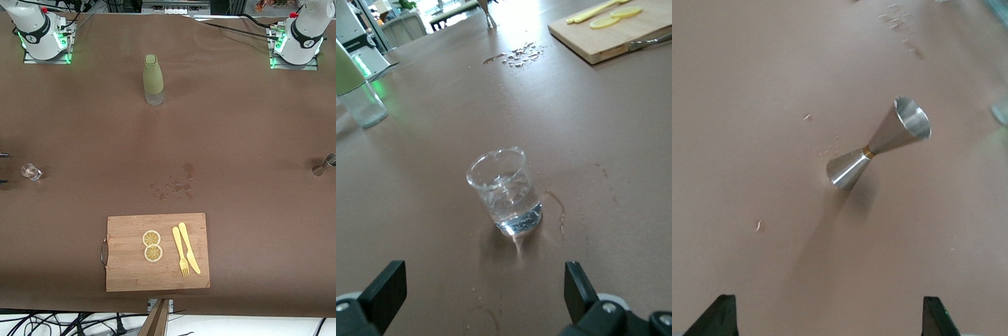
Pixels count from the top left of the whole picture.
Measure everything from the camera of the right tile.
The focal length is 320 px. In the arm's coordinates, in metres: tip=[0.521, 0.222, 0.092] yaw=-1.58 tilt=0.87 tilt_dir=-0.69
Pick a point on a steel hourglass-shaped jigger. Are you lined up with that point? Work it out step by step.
Steel hourglass-shaped jigger: at (878, 142)
Going straight down, the gripper lands at: (755, 323)
Gap right in the picture ≈ 0.075 m
Gap up in the picture ≈ 0.164 m
Picture right, in the arm's axes = (cos(yaw), sin(yaw)) = (cos(-1.58), sin(-1.58)) = (-0.009, -1.000)
Picture up, in the arm's axes = (-sin(yaw), cos(yaw)) = (1.000, -0.009)
Move = gap right · picture right + gap up · picture up = 0.075 · (-0.009, -1.000) + 0.164 · (1.000, -0.009) = (0.163, -0.076) m
Target = tip + move = (0.521, 0.222) + (0.163, -0.076) = (0.684, 0.146) m
Distance to move = √(0.163² + (-0.076)²) = 0.180 m
Lined up (within 0.02 m)? 0.180 ≥ 0.02, so no
